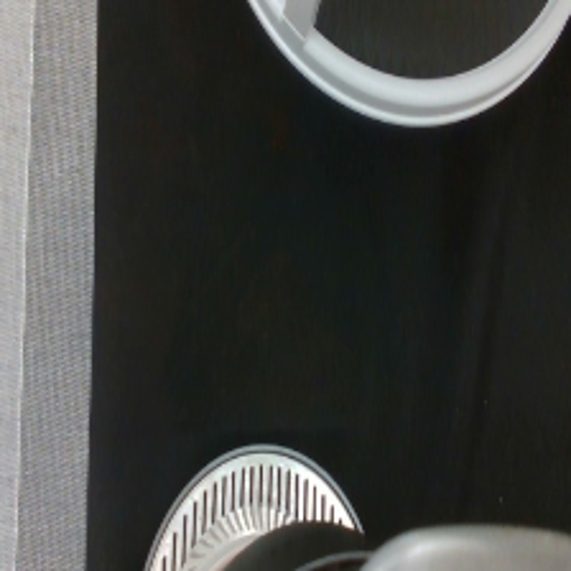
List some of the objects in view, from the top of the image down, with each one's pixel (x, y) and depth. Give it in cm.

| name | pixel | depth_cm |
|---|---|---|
| white plastic ring | [411, 103] | 43.7 |
| silver slotted metal disc | [251, 493] | 39.1 |

